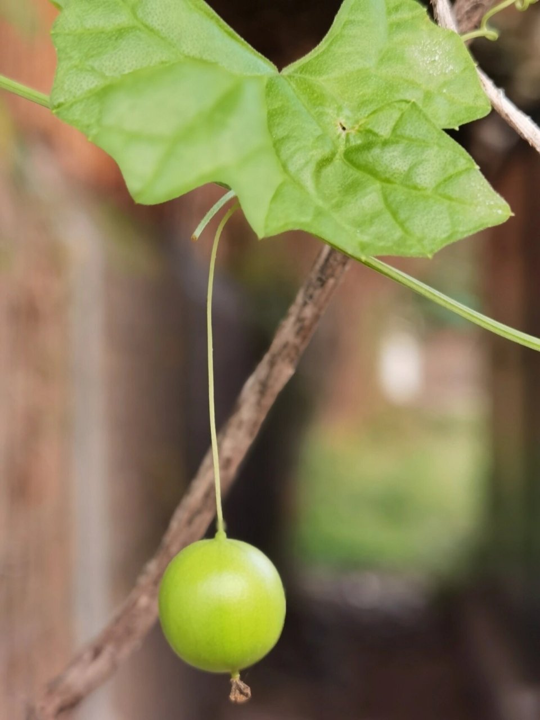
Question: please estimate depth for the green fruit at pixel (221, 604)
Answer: Approximately 0.106 metres.

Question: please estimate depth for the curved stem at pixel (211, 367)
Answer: Approximately 0.112 metres.

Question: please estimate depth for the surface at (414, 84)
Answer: Approximately 0.106 metres.

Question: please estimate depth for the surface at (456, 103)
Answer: Approximately 0.106 metres.

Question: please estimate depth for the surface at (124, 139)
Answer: Approximately 0.097 metres.

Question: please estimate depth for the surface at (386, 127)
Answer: Approximately 0.104 metres.

